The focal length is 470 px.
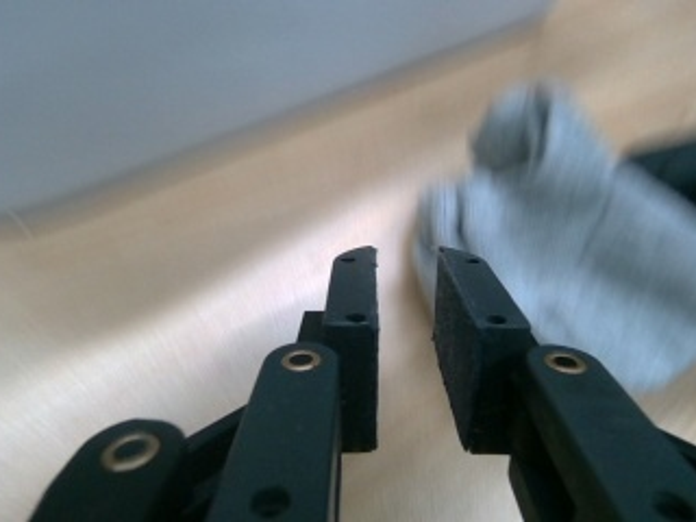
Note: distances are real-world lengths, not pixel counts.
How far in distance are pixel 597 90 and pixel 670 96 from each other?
0.045m

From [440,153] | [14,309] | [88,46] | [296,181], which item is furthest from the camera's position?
[440,153]

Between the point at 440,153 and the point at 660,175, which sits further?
the point at 440,153

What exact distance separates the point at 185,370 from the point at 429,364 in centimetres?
6.6

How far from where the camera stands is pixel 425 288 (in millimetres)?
144

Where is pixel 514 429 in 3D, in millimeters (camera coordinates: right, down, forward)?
(26, 27, 74)

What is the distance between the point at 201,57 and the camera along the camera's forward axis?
126 millimetres

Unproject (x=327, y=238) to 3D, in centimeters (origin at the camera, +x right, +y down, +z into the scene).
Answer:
(-0.7, -0.7, 15.5)

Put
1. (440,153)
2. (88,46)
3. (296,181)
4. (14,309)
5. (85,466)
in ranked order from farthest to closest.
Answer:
(440,153) → (296,181) → (14,309) → (88,46) → (85,466)

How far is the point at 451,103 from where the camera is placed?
0.208 meters

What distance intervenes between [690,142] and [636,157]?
1.6 cm

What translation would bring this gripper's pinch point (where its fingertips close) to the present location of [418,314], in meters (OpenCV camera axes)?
(0.009, 0.009, 0.030)

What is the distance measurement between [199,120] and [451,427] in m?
0.115

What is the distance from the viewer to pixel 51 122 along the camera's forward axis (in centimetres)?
11.4

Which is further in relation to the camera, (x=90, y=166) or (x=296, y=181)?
(x=296, y=181)

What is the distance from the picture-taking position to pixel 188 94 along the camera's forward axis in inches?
5.24

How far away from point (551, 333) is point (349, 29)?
11.4cm

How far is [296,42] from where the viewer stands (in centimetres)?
14.4

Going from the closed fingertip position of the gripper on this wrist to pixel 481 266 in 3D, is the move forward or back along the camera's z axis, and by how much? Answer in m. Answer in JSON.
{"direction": "back", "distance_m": 0.020}

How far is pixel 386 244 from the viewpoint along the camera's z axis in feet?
0.514

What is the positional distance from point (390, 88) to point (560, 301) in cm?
12.2

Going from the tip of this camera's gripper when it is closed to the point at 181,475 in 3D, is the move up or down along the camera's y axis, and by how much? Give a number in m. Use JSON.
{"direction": "down", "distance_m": 0.018}

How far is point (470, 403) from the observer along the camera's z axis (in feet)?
0.249

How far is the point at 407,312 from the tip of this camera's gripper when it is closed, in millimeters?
31

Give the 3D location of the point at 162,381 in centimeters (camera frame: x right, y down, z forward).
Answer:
(-4.7, 3.1, 12.1)

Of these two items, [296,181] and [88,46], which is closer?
[88,46]

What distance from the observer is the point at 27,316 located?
125 mm
